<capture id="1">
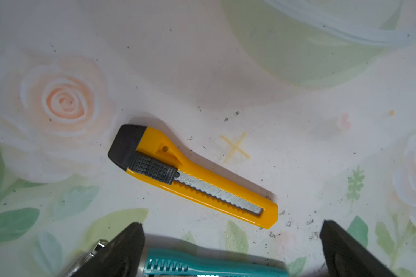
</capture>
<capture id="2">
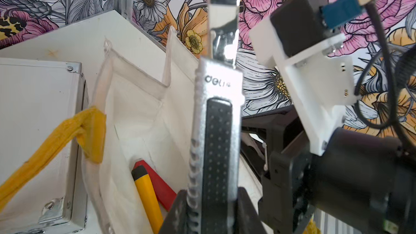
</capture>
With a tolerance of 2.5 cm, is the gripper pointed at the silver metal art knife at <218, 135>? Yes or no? No
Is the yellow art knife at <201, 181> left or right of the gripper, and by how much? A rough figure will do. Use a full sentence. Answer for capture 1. The lateral move that lines the hand up with the yellow art knife at <201, 181> is 3 cm to the left.
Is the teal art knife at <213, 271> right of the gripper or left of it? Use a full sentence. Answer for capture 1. The teal art knife at <213, 271> lies to the gripper's left.
